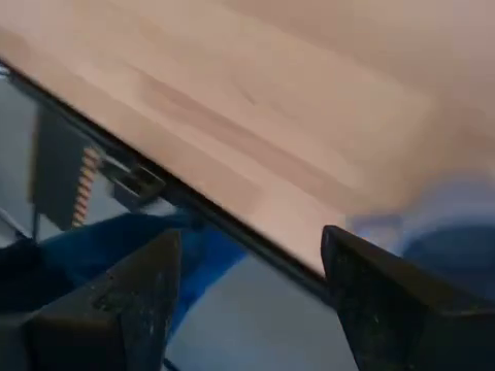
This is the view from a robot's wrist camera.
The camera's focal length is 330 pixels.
Operator: Which way to the lavender-grey mug at (469, 239) from the tool tip, left or right?
Robot: right
Operator: Going 54 mm along the direction the fingers point: short of the lavender-grey mug at (469, 239) still? True or false?
Robot: true
